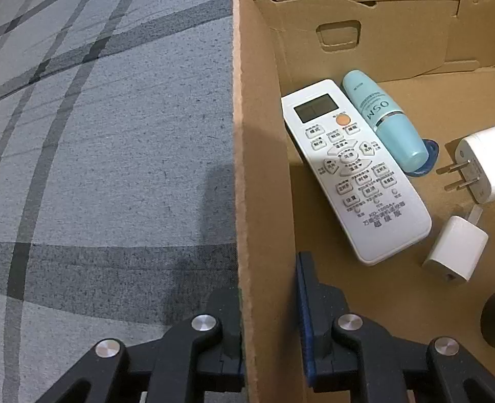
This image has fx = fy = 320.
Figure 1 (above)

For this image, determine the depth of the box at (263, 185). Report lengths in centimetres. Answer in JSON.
{"value_cm": 10.4}
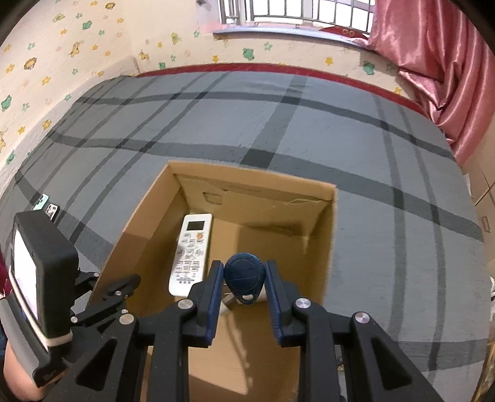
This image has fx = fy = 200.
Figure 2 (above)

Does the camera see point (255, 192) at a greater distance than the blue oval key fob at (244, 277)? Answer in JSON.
{"value": true}
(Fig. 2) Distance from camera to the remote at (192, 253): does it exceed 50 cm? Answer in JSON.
{"value": false}
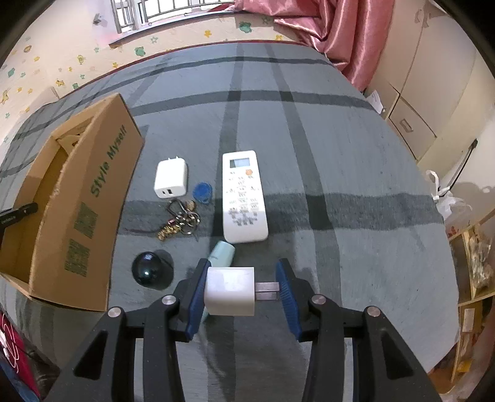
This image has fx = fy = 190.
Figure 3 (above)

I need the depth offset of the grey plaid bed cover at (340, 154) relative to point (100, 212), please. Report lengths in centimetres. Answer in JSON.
{"value_cm": 8.2}
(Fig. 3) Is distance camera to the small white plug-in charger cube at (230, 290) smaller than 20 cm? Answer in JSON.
{"value": true}
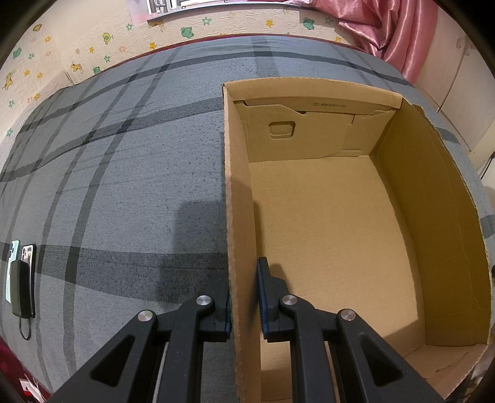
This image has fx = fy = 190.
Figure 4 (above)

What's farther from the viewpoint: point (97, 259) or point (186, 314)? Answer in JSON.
{"value": "point (97, 259)"}
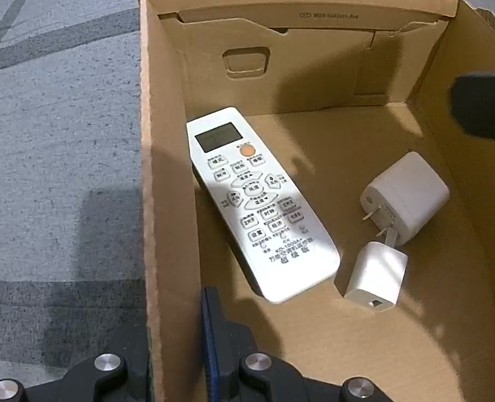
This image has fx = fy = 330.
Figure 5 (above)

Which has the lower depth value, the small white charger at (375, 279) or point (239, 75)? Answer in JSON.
{"value": "small white charger at (375, 279)"}
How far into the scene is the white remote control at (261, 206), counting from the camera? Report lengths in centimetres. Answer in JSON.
{"value_cm": 18.7}
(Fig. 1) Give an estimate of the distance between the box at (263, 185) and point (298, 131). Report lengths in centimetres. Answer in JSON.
{"value_cm": 10.9}
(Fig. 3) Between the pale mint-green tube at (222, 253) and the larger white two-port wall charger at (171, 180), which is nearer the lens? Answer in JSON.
{"value": "pale mint-green tube"}
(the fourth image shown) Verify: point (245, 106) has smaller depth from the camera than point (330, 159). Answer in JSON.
{"value": true}
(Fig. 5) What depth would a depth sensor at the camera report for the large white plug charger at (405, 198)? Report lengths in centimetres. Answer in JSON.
{"value_cm": 18.8}
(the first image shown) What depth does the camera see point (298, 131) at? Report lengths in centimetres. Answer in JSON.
{"value_cm": 20.1}
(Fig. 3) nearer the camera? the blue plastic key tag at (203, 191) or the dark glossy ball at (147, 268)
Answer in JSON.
{"value": "dark glossy ball"}
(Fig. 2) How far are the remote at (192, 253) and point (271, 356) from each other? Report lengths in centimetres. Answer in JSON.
{"value_cm": 17.8}
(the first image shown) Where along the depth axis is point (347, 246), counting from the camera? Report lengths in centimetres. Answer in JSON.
{"value_cm": 18.0}
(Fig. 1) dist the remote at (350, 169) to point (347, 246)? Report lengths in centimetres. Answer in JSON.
{"value_cm": 4.5}
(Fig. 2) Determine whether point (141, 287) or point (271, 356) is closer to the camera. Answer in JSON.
{"value": "point (271, 356)"}
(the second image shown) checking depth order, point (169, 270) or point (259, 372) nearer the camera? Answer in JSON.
{"value": "point (259, 372)"}
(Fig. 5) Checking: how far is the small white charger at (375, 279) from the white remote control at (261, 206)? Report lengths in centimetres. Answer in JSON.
{"value_cm": 7.5}
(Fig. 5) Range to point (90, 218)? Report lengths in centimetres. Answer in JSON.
{"value_cm": 19.9}
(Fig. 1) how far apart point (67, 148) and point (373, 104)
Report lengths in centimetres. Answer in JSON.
{"value_cm": 28.3}
